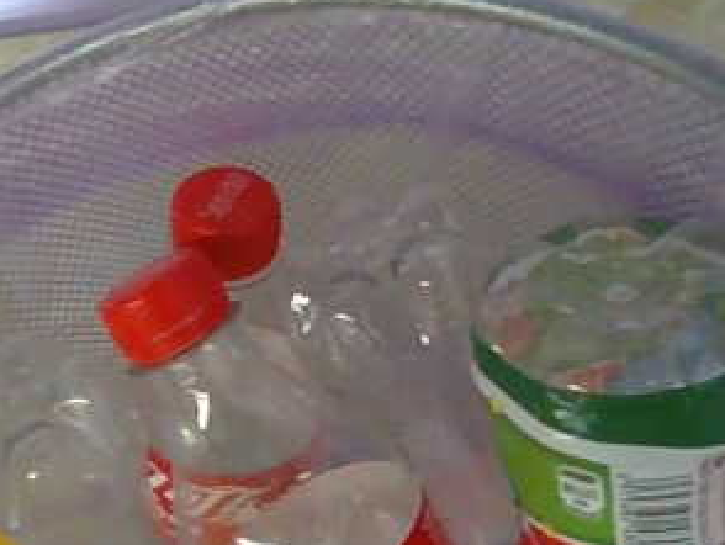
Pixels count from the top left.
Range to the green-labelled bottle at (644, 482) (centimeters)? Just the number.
19.0
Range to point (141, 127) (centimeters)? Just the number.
23.1
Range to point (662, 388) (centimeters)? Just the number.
18.0
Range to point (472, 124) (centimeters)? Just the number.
24.3
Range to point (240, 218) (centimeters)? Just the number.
24.8
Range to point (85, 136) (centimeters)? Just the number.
22.4
